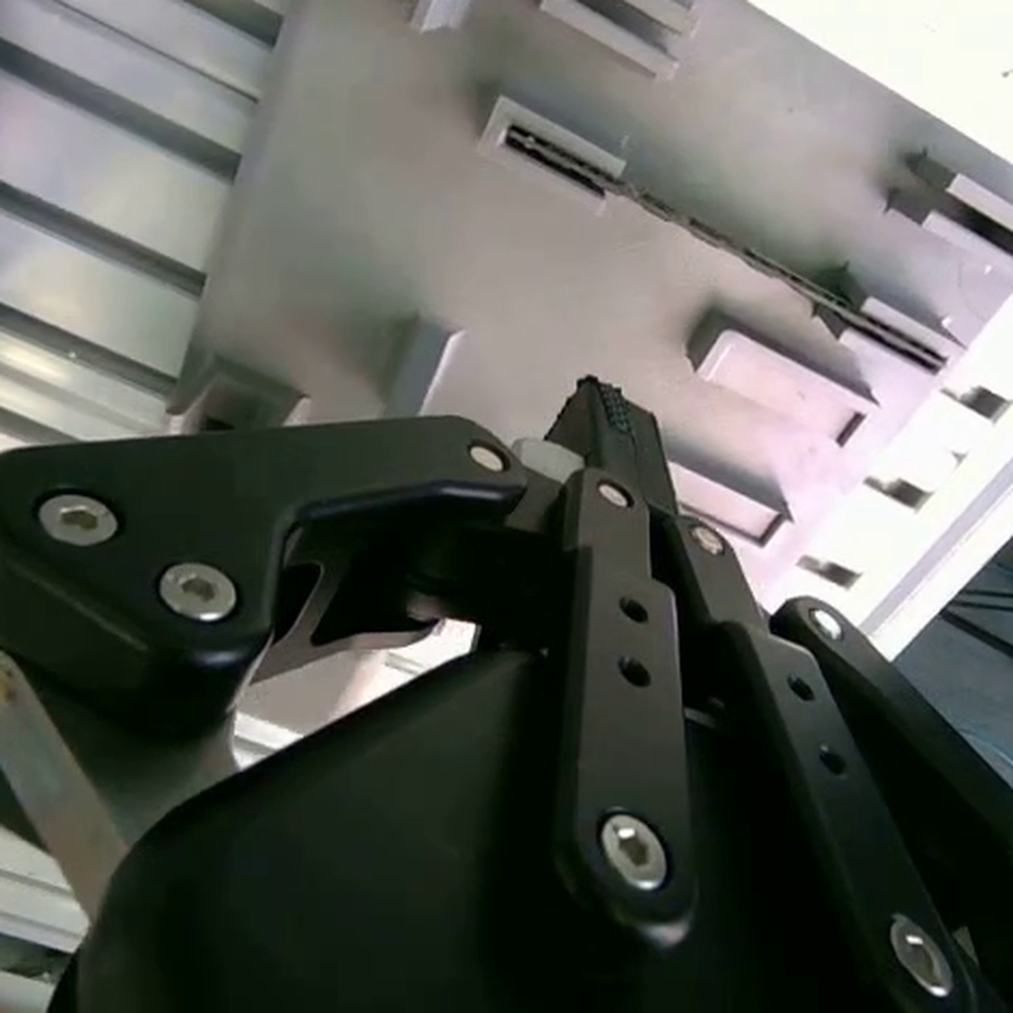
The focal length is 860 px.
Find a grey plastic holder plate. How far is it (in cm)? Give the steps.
Pixel: (383, 216)
Endpoints: (266, 107), (949, 362)
Size in pixels = sqrt((949 - 266)**2 + (362 - 107)**2) = 729 px
Actual size ~ 20.2 cm
Depth = focal length * actual size / size in pixels = 860 * 20.2 / 729 = 23.8 cm
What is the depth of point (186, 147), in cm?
24.5
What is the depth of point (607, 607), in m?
0.093
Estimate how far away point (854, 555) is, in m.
0.311
